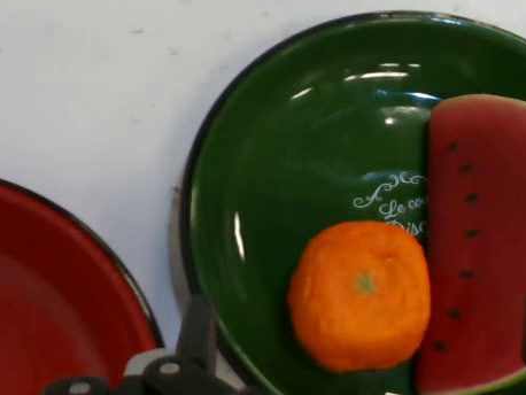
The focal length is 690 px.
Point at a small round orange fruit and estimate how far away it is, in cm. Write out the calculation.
Location: (361, 295)
Opposite edges: (352, 222), (365, 370)
Apparent span = sqrt((365 - 352)**2 + (370 - 222)**2) = 149 px
True span ~ 6.2 cm
Depth = focal length * true span / apparent span = 690 * 6.2 / 149 = 28.7 cm
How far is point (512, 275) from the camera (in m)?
0.298
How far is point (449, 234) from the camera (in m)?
0.325
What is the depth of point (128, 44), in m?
0.388
